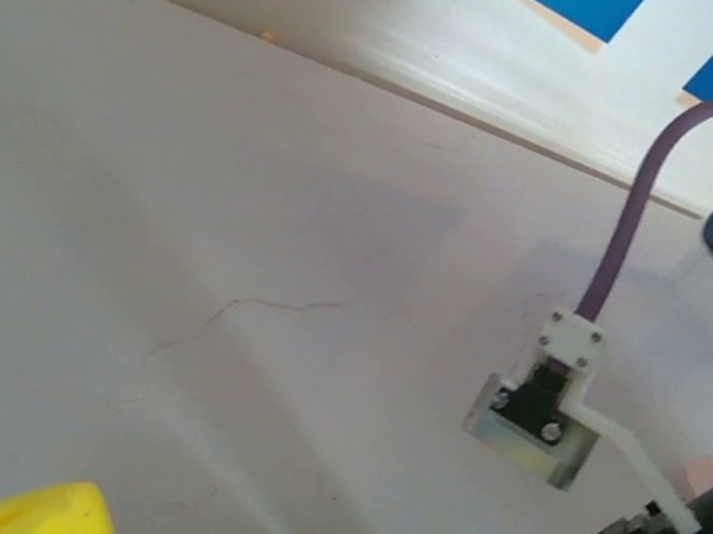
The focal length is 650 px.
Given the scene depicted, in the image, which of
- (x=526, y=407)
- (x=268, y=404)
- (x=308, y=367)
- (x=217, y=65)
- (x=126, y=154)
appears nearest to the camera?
(x=526, y=407)

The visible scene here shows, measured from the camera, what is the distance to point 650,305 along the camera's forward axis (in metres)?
0.579

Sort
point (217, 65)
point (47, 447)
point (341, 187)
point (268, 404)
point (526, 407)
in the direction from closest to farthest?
point (526, 407)
point (47, 447)
point (268, 404)
point (341, 187)
point (217, 65)

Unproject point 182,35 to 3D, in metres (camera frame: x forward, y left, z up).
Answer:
(0.491, 0.126, 0.170)

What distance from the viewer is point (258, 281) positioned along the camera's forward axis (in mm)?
356

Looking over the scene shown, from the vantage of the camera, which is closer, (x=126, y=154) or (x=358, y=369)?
(x=358, y=369)

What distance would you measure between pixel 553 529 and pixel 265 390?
17.0 centimetres

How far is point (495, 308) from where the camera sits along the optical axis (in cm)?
44.9

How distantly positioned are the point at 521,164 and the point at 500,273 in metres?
0.203

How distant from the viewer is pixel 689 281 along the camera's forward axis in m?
0.664

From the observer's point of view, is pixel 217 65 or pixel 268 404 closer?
pixel 268 404

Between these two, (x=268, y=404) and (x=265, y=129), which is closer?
(x=268, y=404)

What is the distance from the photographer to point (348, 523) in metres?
0.282

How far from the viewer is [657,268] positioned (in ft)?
2.120

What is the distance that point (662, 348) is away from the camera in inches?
21.06

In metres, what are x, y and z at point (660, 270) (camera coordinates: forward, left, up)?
(0.645, -0.315, -0.003)

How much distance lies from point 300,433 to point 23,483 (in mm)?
111

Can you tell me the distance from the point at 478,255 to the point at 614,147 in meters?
0.356

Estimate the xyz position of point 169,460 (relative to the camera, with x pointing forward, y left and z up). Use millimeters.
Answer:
(264, 73, -77)

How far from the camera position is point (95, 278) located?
1.009 ft

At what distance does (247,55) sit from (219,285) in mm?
248

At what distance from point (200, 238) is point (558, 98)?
468 mm

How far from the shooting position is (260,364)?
0.319m
